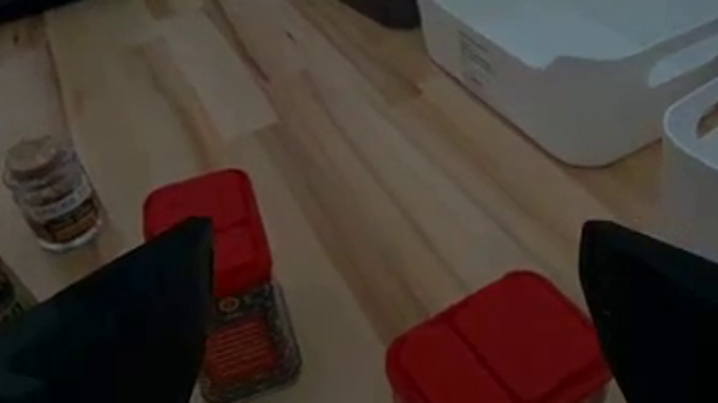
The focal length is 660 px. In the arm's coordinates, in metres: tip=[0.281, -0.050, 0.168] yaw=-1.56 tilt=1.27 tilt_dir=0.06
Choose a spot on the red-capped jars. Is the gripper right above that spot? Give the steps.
Red-capped jars: pixel (504, 367)
Where the gripper would land: below the image
Offset right in the image ≈ 0.022 m
Offset up in the image ≈ 0.038 m
Image right, in the arm's axes = (cos(yaw), sin(yaw)) = (cos(-1.56), sin(-1.56)) = (0.011, -1.000)
Image up, in the arm's axes = (-sin(yaw), cos(yaw)) = (1.000, 0.011)
Move = offset right · image right + offset up · image up = 0.022 · (0.011, -1.000) + 0.038 · (1.000, 0.011) = (0.038, -0.022) m
New position = tip + move = (0.281, -0.050) + (0.038, -0.022) = (0.319, -0.072) m
Length of the move = √(0.038² + (-0.022)²) = 0.044 m
Lined up (within 0.02 m)? 0.044 ≥ 0.02, so no
